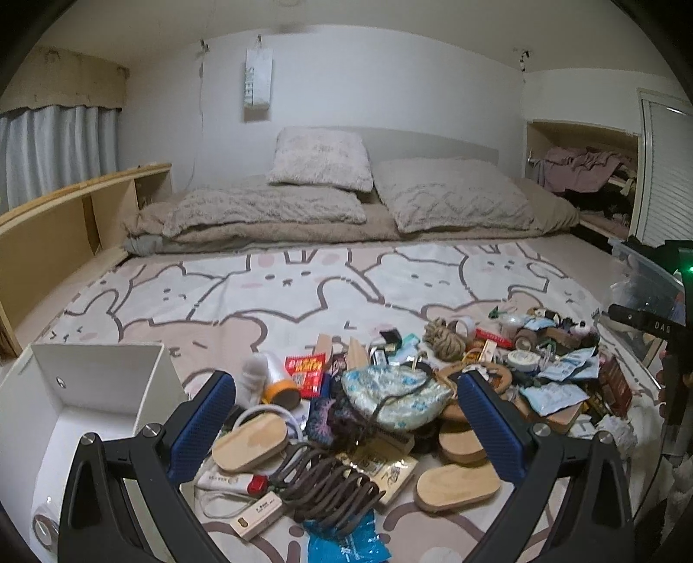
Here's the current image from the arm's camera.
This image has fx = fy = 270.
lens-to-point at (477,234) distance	0.869 metres
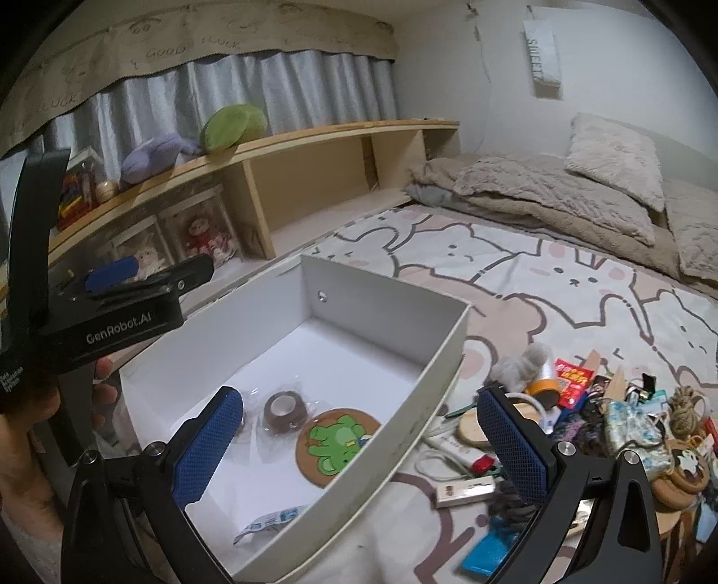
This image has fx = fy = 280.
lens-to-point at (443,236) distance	0.690 metres
